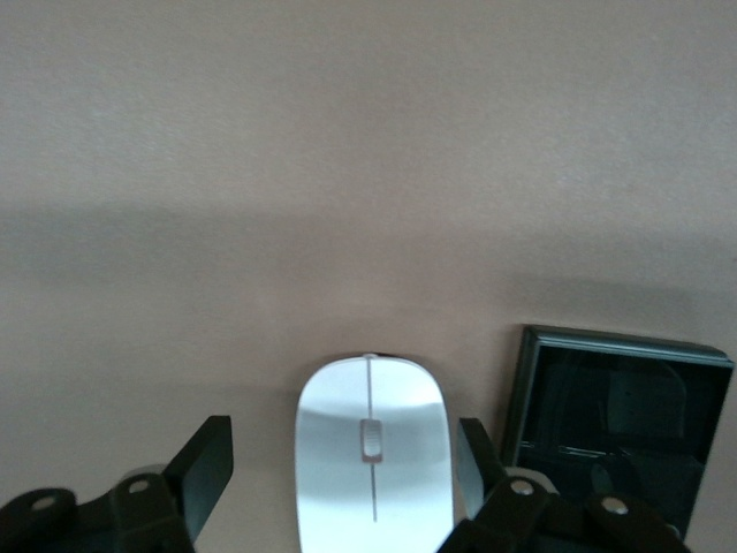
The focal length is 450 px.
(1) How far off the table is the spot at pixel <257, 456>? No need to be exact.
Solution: 0 millimeters
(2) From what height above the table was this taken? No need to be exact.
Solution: 169 millimeters
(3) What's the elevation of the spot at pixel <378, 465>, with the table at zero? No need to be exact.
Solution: 22 millimeters
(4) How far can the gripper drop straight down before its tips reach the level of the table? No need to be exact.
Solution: 17 millimeters
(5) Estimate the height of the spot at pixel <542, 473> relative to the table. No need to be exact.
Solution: 15 millimeters
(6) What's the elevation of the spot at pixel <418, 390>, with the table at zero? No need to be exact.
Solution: 16 millimeters
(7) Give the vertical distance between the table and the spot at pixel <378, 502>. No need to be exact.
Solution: 23 millimeters
